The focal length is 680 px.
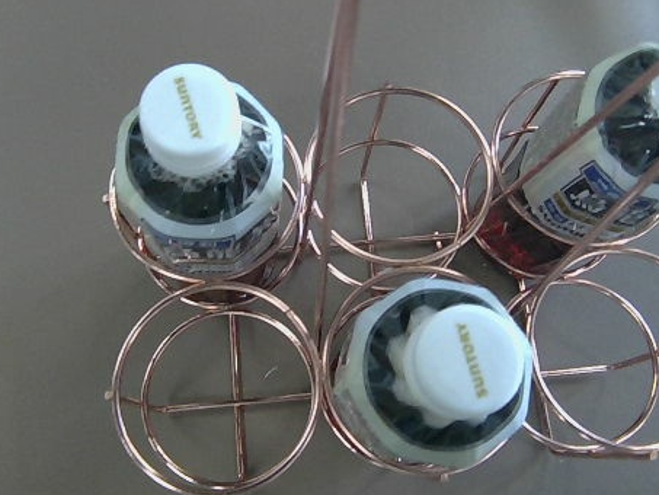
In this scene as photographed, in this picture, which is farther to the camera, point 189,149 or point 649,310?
point 649,310

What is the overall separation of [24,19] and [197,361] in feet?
0.851

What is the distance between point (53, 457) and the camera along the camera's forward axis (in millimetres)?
369

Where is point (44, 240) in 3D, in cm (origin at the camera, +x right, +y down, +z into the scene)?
(-17.3, -0.4, 40.5)

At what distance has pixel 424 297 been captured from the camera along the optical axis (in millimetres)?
245

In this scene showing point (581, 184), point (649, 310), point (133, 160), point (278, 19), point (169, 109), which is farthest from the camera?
point (278, 19)

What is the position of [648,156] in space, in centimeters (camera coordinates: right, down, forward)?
(12.4, -3.5, 26.8)

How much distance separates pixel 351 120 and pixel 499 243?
12.5 cm

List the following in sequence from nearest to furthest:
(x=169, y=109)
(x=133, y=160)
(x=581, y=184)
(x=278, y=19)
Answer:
(x=169, y=109)
(x=133, y=160)
(x=581, y=184)
(x=278, y=19)

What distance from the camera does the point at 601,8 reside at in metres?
0.479

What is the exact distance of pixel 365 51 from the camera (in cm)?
45.7

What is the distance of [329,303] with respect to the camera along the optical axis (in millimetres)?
405

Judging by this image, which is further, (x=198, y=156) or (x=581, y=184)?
(x=581, y=184)

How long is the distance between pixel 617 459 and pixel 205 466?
0.234 metres

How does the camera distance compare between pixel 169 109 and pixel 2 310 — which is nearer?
pixel 169 109

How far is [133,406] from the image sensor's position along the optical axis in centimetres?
38.1

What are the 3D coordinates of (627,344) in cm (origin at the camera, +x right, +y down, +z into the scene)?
(17.8, 5.8, 41.1)

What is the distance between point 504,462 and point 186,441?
180 millimetres

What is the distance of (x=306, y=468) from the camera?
37.7cm

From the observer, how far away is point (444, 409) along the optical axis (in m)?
0.216

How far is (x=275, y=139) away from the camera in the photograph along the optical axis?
0.273 meters

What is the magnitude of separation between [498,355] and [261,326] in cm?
20.5

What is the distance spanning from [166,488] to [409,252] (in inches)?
7.74
